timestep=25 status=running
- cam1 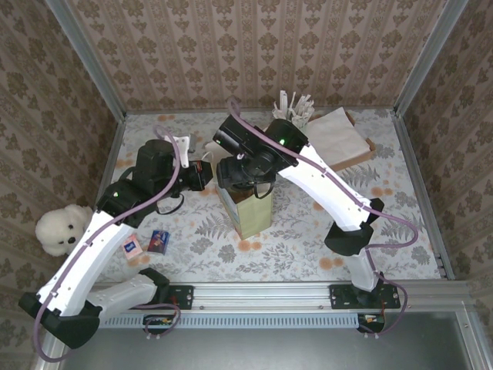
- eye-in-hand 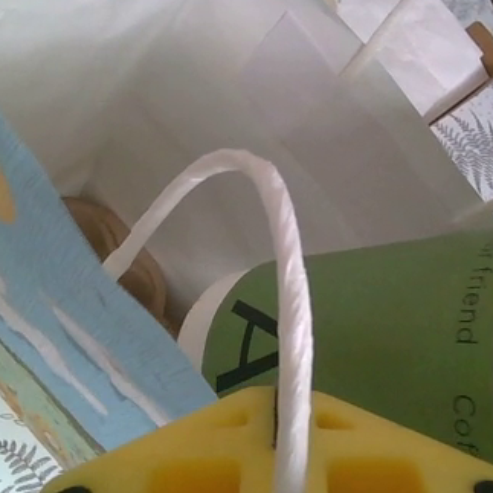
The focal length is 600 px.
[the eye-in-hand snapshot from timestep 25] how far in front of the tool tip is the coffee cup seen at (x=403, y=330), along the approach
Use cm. approximately 2.5 centimetres
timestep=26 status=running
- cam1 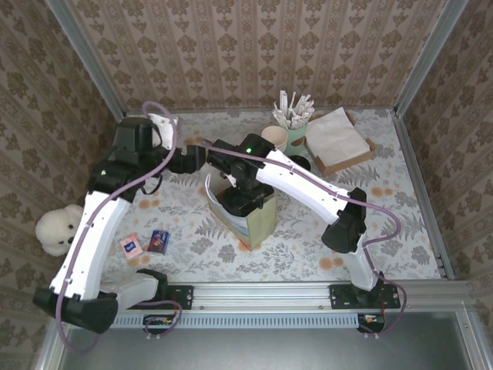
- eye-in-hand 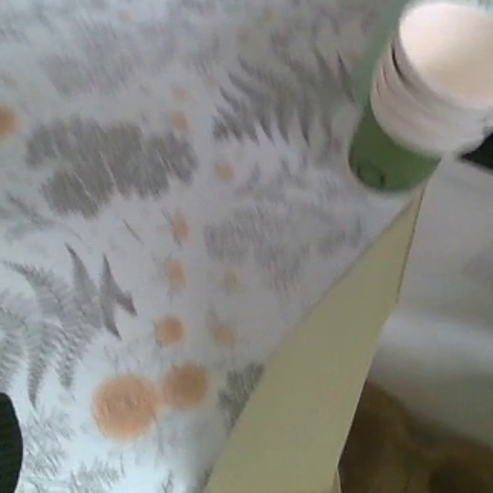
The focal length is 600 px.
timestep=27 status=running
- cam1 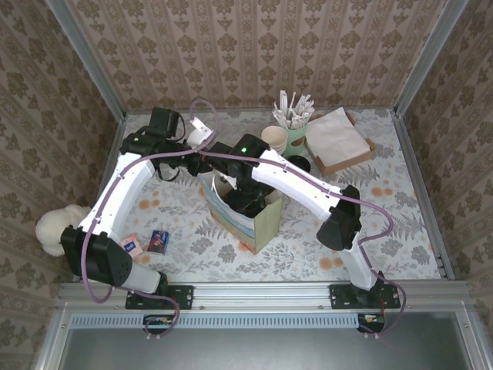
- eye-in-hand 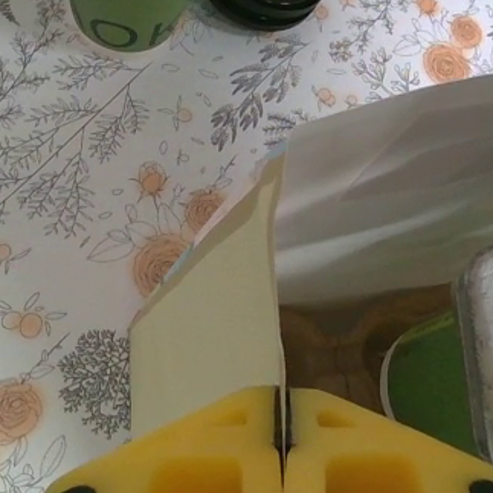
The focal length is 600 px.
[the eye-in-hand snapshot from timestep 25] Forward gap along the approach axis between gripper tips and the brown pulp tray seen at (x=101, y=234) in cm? approximately 25.0 centimetres
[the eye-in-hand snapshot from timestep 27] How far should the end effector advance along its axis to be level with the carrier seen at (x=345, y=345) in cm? approximately 18.2 centimetres
